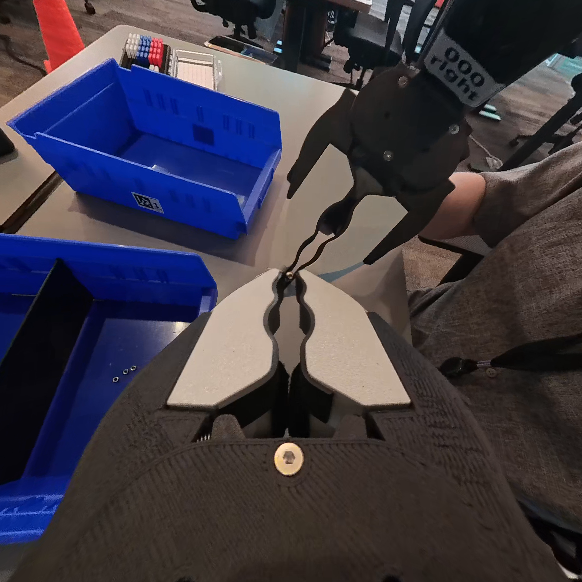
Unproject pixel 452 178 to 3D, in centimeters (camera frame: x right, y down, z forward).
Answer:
(21.8, -15.1, 32.9)

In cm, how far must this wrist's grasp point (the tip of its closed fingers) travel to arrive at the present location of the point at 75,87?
46.1

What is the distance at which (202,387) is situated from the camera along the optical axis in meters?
0.068

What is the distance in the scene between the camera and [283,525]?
0.135 ft

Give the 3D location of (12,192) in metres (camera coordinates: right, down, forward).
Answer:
(-0.411, -0.146, 0.360)

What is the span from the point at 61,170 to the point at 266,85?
538 mm

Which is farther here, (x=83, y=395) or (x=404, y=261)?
(x=404, y=261)

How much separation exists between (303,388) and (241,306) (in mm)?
41

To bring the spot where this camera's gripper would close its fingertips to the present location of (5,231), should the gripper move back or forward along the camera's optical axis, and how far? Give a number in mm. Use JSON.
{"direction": "forward", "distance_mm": 192}

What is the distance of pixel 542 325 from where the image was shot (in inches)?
9.69

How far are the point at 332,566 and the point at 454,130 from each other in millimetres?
195

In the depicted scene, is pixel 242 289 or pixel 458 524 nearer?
pixel 458 524

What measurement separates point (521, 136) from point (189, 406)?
11.292 feet

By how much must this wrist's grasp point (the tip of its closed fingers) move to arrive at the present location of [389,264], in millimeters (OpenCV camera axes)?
(173, -36, 282)

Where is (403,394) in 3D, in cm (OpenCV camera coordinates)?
(3.0, 2.8, 6.6)

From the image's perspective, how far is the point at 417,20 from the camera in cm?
141.2

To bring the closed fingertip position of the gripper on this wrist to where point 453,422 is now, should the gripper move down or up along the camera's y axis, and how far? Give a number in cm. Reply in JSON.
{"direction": "down", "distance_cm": 4.2}

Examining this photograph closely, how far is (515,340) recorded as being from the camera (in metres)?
0.267

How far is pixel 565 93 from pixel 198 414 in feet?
18.752

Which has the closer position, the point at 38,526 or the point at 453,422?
the point at 453,422

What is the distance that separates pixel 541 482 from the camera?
230 millimetres

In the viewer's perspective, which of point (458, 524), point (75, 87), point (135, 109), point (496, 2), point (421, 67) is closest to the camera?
point (458, 524)

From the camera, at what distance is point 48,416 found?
246mm

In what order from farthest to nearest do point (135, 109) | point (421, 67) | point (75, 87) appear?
point (135, 109)
point (75, 87)
point (421, 67)

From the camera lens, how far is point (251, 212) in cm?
35.8

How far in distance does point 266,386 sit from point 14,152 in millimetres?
602

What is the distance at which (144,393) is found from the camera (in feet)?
0.217
